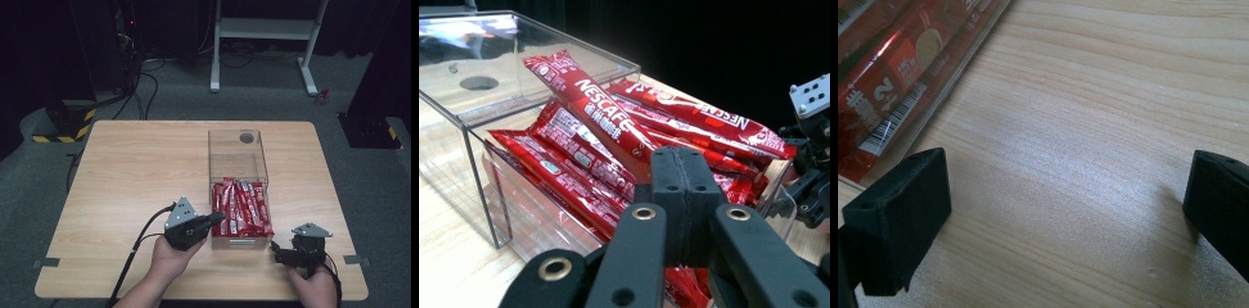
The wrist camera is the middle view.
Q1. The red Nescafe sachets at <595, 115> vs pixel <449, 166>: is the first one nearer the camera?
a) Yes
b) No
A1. a)

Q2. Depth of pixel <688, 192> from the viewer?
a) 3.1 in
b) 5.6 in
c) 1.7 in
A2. a)

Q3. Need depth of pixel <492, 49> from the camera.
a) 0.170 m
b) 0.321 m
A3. b)

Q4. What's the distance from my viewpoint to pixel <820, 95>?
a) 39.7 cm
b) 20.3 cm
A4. b)

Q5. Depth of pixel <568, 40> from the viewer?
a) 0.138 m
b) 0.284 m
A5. b)

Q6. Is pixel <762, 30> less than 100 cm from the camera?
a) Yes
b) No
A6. a)

